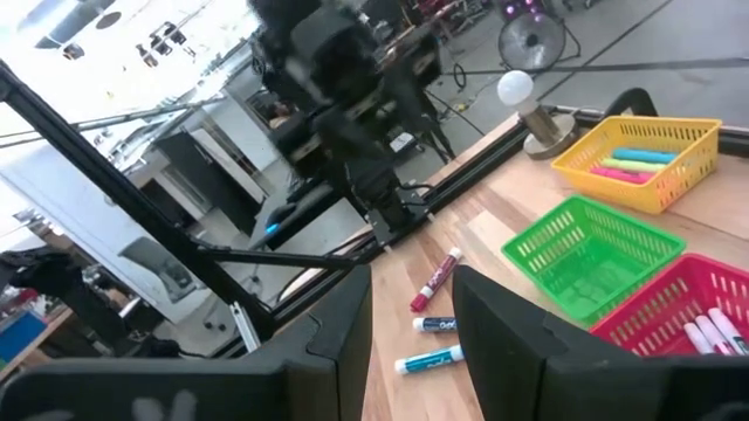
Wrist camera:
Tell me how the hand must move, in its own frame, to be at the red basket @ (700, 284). right 24.8 centimetres / down 10.3 centimetres / forward 16.4 centimetres
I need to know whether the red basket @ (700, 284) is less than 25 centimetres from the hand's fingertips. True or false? false
